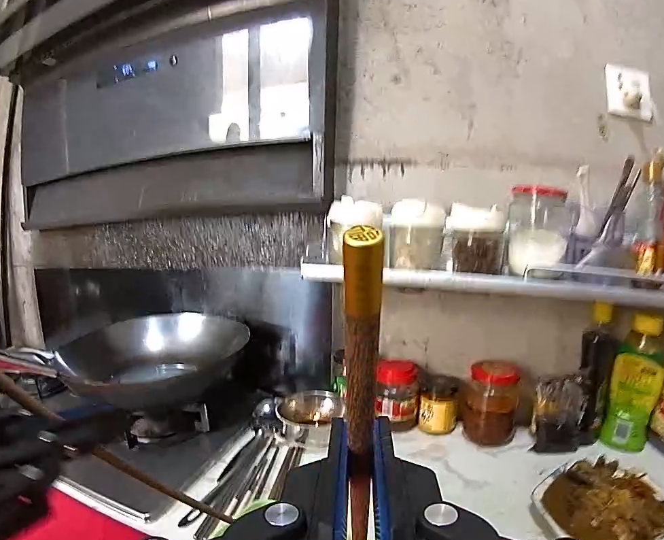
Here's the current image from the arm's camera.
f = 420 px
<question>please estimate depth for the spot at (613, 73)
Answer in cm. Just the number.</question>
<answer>54.4</answer>
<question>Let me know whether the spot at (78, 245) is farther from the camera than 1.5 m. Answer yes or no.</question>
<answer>No</answer>
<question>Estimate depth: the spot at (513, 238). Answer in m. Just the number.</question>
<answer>0.570</answer>
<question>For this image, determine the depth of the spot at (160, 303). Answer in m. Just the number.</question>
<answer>0.886</answer>
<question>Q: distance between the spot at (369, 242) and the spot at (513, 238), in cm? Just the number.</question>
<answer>56.3</answer>
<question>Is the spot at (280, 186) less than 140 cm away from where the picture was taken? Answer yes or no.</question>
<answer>Yes</answer>
